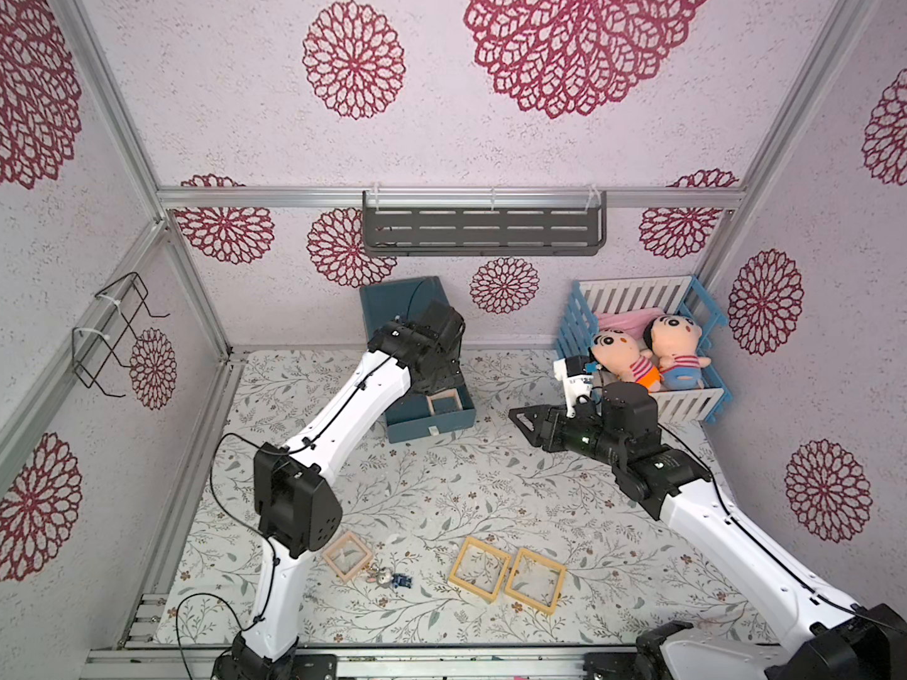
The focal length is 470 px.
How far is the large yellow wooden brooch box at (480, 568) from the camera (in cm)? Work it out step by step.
Actual span ≈ 9.7 cm
Edge pixels: (455, 556), (504, 579)
Apparent span = sqrt((504 - 455)^2 + (579 - 556)^2) = 54 px
Distance from the camera = focal length * actual span / apparent span = 470 * 9.7 / 54 = 84.4 cm
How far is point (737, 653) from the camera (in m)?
0.54
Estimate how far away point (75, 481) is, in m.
0.76
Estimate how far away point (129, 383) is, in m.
0.91
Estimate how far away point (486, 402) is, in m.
1.13
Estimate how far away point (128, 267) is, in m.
0.86
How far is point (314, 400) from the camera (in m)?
1.14
